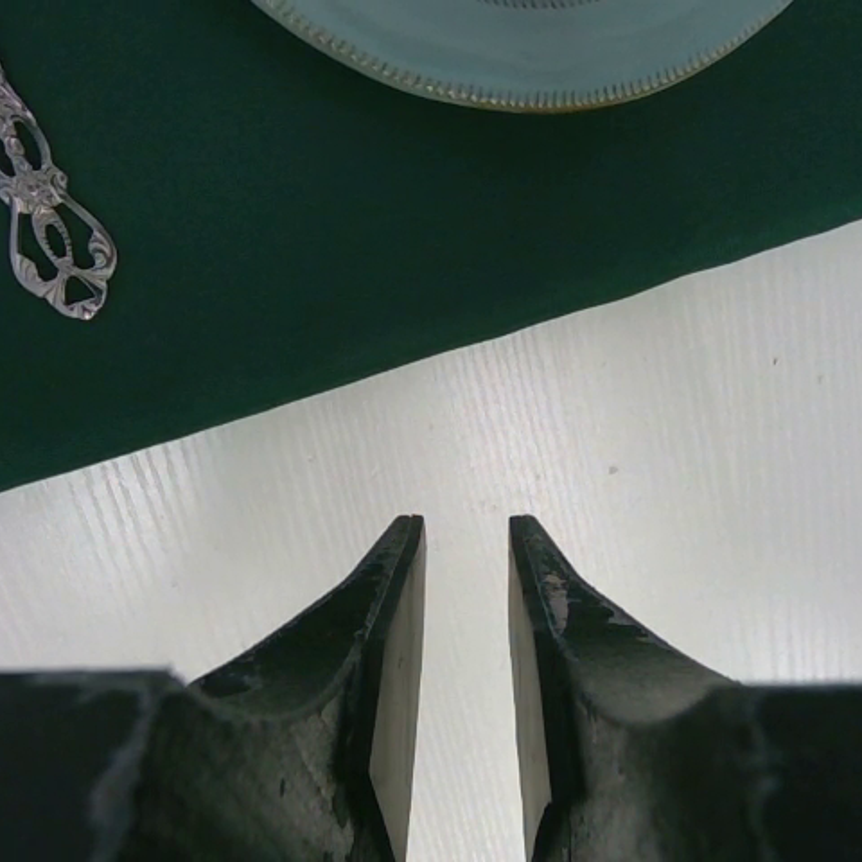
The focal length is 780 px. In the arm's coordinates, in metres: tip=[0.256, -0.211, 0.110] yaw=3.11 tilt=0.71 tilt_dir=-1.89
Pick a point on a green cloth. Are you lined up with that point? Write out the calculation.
Green cloth: pixel (354, 225)
Where the gripper would land, going straight down: (392, 430)
Gap right in the picture ~ -0.010 m
Gap up in the picture ~ 0.062 m
Picture right, in the arm's axes = (cos(yaw), sin(yaw)) = (cos(3.11), sin(3.11)) = (-1.000, 0.032)
Picture up, in the arm's axes = (-sin(yaw), cos(yaw)) = (-0.032, -1.000)
Move = gap right * picture right + gap up * picture up = -0.010 * (-1.000, 0.032) + 0.062 * (-0.032, -1.000) = (0.008, -0.062) m
Goal = tip + move = (0.256, -0.211) + (0.008, -0.062) = (0.264, -0.273) m
Distance to move = sqrt(0.008**2 + (-0.062)**2) = 0.063 m
Lined up (within 0.02 m)? 0.063 >= 0.02, so no
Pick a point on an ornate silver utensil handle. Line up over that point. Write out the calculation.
Ornate silver utensil handle: pixel (33, 180)
Where the gripper would land, going straight down: (392, 430)
Gap right in the picture ~ -0.091 m
Gap up in the picture ~ 0.072 m
Picture right, in the arm's axes = (cos(yaw), sin(yaw)) = (cos(3.11), sin(3.11)) = (-1.000, 0.032)
Picture up, in the arm's axes = (-sin(yaw), cos(yaw)) = (-0.032, -1.000)
Move = gap right * picture right + gap up * picture up = -0.091 * (-1.000, 0.032) + 0.072 * (-0.032, -1.000) = (0.089, -0.075) m
Goal = tip + move = (0.256, -0.211) + (0.089, -0.075) = (0.345, -0.286) m
Distance to move = sqrt(0.089**2 + (-0.075)**2) = 0.116 m
Already lined up (within 0.02 m)? 0.116 >= 0.02, so no
